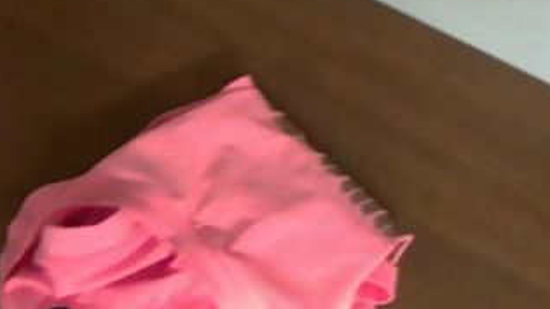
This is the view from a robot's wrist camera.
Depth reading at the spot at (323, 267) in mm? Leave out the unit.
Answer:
333
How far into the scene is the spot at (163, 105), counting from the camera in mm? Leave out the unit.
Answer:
427
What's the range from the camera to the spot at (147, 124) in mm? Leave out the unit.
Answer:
424
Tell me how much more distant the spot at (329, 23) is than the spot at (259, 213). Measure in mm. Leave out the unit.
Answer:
96
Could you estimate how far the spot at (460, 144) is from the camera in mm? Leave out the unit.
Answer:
409
